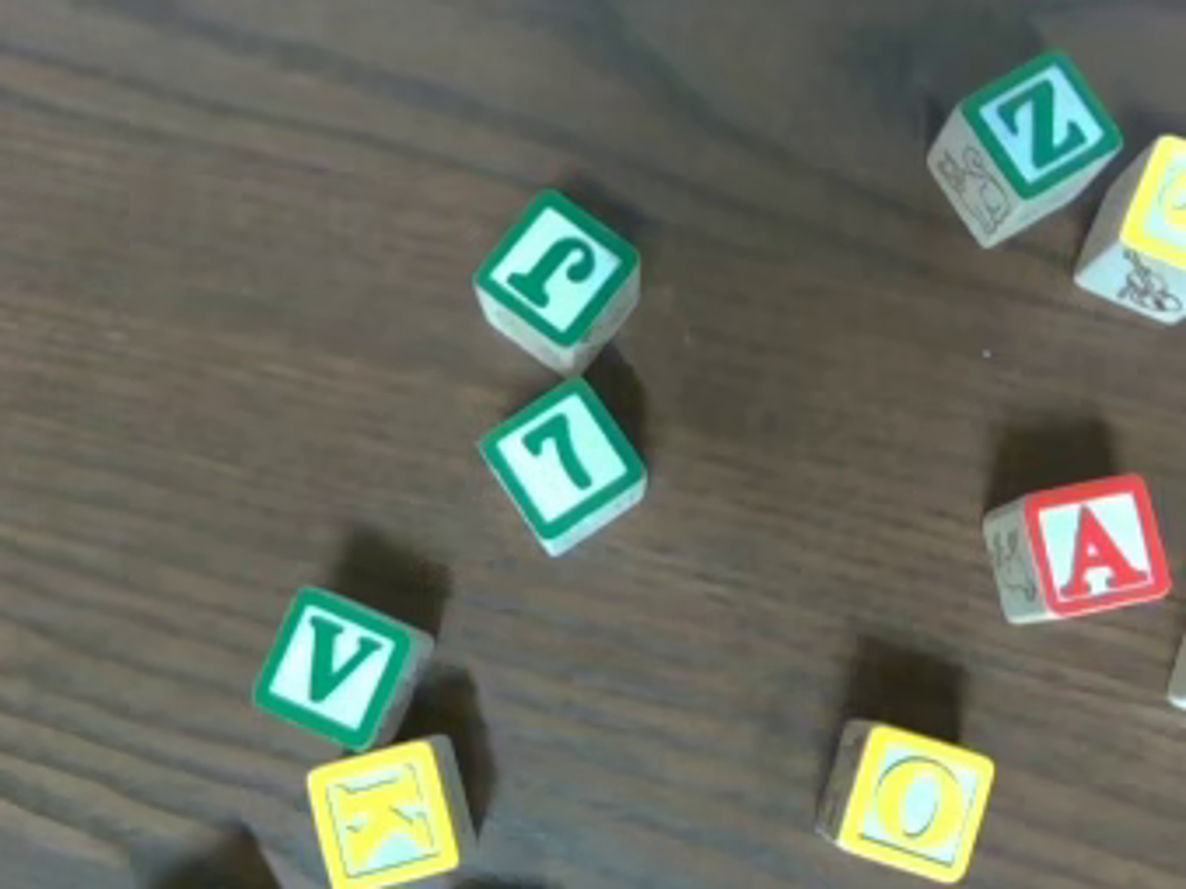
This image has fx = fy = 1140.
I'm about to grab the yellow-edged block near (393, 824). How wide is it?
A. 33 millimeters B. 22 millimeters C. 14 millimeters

A

